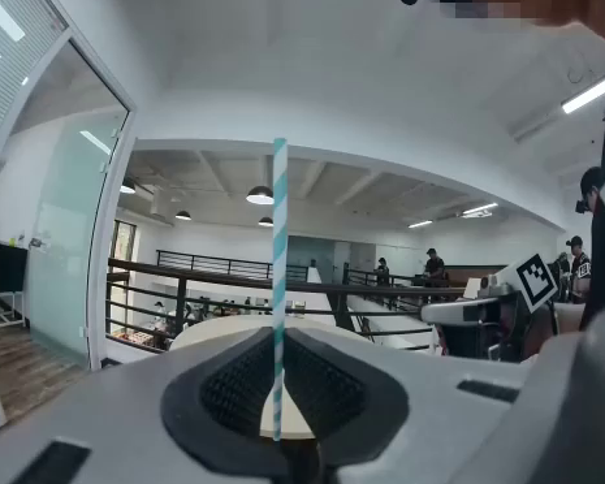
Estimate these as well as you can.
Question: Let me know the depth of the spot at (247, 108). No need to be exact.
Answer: 156 centimetres

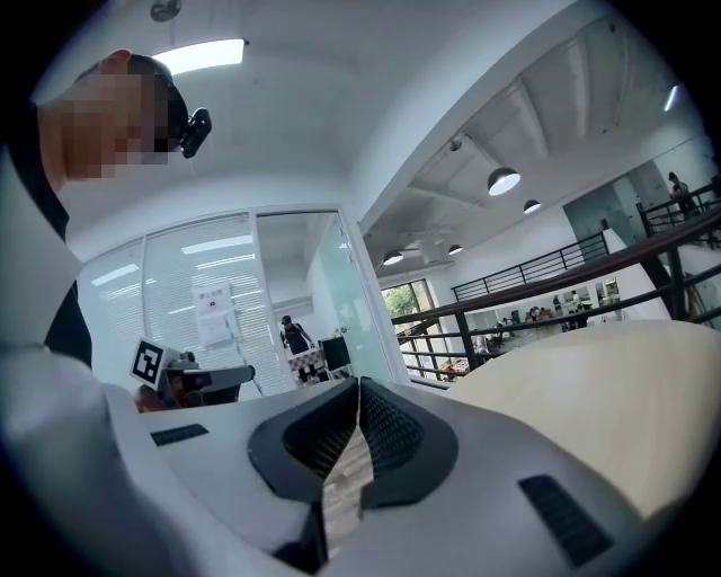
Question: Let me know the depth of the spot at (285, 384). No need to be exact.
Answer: 117 centimetres

